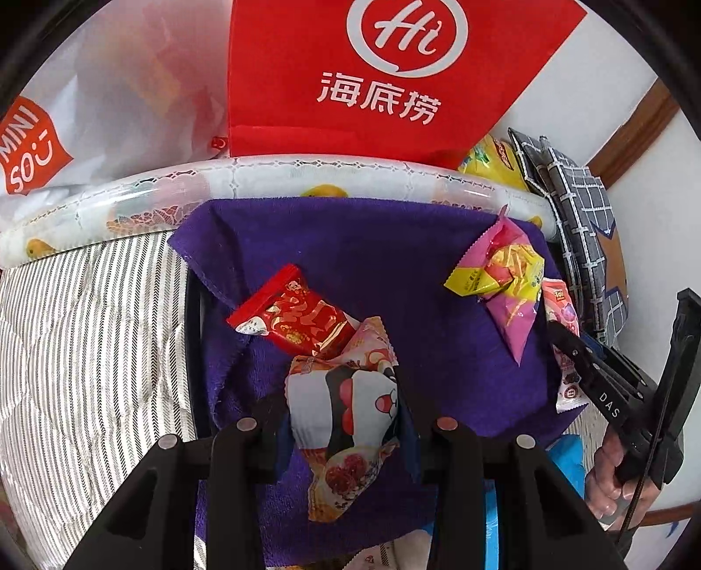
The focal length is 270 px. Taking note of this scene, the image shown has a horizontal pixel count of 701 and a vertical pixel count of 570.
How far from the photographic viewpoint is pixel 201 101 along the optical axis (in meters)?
0.158

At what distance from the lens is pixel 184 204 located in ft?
0.463

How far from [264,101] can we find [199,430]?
210mm

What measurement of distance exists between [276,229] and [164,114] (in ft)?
0.431

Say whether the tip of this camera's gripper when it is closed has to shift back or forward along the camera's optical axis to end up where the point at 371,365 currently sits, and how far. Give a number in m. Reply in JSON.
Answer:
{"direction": "back", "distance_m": 0.018}

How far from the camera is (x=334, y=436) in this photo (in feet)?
0.269

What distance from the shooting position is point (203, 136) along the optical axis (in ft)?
0.594

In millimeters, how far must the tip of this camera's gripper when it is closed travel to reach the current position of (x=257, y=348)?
57

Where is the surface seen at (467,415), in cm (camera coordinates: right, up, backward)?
(8.8, -8.0, -17.1)

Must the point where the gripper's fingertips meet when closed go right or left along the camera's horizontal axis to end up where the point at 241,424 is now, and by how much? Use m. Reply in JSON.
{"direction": "left", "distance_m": 0.032}

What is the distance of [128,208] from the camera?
126mm

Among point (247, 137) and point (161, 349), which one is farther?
point (247, 137)

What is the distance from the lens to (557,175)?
22.5cm

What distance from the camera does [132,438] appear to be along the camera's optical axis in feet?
0.370

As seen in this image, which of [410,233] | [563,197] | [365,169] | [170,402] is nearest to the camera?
[170,402]

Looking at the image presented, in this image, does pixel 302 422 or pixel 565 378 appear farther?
pixel 565 378

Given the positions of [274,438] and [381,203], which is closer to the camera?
[274,438]

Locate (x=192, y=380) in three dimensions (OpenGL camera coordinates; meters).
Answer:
(-0.074, -0.036, -0.111)

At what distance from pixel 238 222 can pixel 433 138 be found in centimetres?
17.7

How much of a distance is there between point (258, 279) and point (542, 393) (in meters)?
0.262

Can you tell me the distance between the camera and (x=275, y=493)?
0.397ft

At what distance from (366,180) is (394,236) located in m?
0.050

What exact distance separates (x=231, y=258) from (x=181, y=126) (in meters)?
0.127

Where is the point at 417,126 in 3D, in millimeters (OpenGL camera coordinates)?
(59, 148, -184)

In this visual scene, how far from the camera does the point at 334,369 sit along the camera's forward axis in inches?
3.61

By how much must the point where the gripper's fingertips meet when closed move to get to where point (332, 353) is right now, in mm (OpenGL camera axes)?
(-7, 9, -9)

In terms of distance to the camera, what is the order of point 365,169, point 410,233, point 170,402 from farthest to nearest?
point 410,233 → point 365,169 → point 170,402
